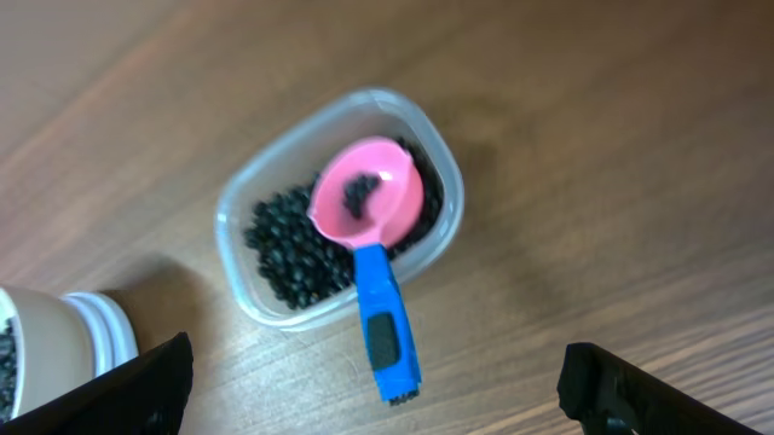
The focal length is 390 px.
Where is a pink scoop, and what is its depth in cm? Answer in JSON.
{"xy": [375, 156], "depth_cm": 26.9}
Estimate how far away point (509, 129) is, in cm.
28.3
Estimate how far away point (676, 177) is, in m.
0.240
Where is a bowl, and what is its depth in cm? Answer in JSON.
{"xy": [371, 112], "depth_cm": 25.2}
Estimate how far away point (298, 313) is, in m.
0.232
